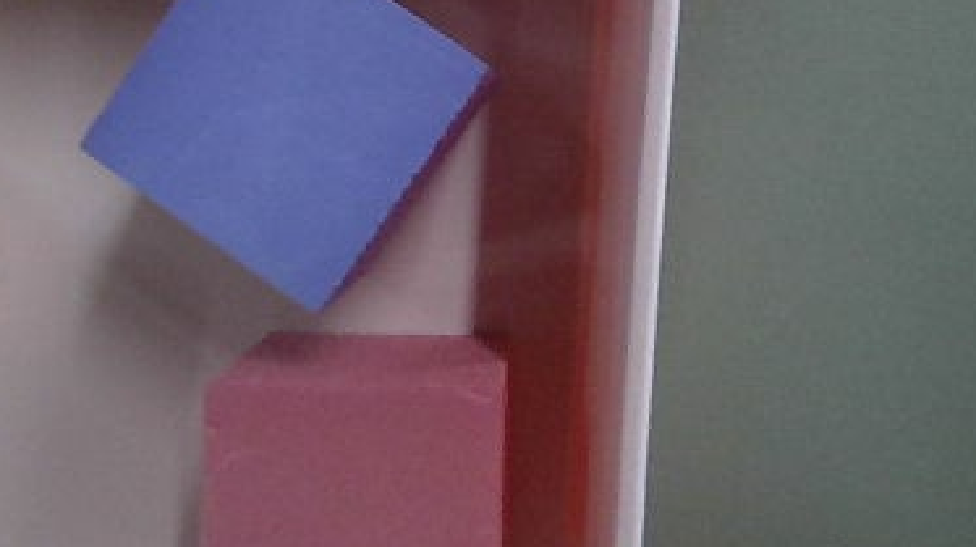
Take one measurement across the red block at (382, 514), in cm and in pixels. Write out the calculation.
Real span ≈ 6.1 cm
Edge pixels: (203, 511), (501, 517)
Apparent span = √((501 - 203)² + (517 - 511)²) = 298 px
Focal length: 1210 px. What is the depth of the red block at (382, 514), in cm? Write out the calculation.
Depth = focal length · real span / apparent span = 1210 · 6.1 / 298 = 24.8 cm
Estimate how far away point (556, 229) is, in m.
0.301
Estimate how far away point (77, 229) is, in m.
0.310
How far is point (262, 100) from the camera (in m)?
0.245
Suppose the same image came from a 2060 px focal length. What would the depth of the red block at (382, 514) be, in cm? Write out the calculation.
Depth = focal length · real span / apparent span = 2060 · 6.1 / 298 = 42.2 cm
